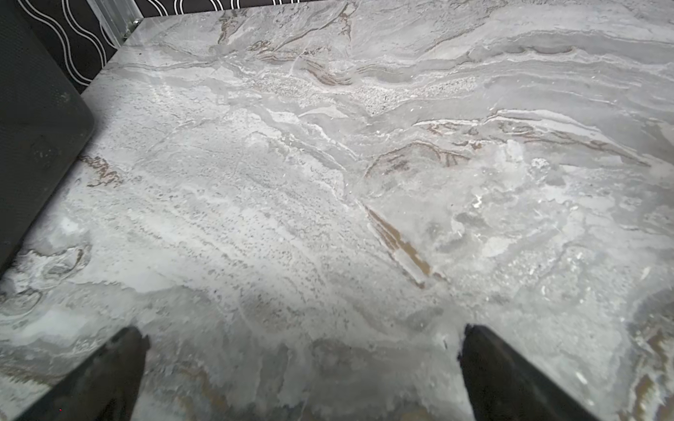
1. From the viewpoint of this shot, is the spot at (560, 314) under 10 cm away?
No
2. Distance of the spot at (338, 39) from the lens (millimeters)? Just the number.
305
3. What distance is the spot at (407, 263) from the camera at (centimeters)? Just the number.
18.2
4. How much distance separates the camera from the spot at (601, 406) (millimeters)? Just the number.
147
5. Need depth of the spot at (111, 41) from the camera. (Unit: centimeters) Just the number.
36.9
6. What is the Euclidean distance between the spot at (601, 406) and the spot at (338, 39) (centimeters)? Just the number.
29.1
